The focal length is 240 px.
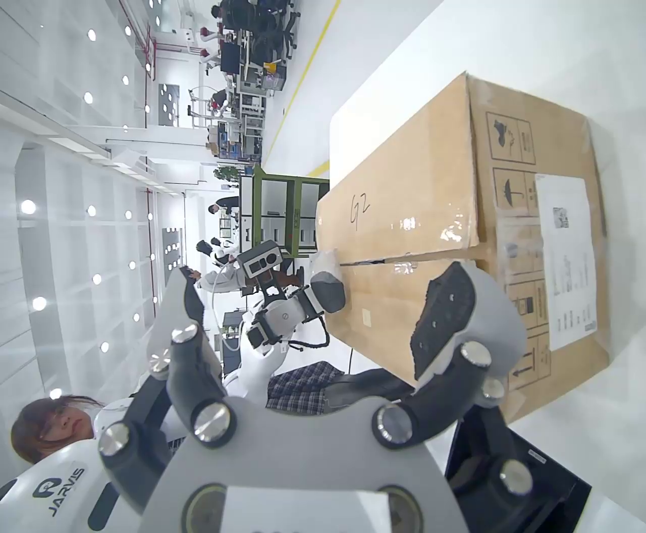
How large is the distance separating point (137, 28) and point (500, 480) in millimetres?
7147

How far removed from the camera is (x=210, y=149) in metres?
5.257

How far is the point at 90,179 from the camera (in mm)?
4407

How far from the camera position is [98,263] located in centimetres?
452.5

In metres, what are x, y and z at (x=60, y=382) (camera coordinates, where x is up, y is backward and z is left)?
(-1.962, -3.523, 3.948)

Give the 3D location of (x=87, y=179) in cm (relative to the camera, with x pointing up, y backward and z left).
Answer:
(146.9, -432.3, 419.7)

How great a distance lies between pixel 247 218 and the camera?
7.017 ft

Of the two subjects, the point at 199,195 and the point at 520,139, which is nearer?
the point at 520,139

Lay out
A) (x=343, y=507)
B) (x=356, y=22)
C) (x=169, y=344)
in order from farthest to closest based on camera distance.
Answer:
1. (x=356, y=22)
2. (x=169, y=344)
3. (x=343, y=507)

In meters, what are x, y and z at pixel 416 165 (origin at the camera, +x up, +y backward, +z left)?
(0.076, -0.195, -0.086)

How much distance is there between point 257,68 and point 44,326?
5.129 metres

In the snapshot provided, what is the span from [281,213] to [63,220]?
4.228 metres

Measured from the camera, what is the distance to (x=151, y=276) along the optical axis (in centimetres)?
610.4

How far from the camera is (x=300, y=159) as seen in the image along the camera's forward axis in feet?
10.822

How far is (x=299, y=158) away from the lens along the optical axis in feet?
10.962

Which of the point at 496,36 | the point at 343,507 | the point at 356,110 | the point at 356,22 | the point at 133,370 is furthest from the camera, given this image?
the point at 133,370

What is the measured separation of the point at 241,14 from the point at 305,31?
38.91 inches

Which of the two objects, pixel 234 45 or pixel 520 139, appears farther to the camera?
pixel 234 45

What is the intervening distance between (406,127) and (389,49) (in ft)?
5.844

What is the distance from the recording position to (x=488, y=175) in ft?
0.492

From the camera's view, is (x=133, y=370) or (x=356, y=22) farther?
(x=133, y=370)

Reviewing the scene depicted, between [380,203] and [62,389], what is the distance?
559.5cm

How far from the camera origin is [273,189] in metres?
1.959
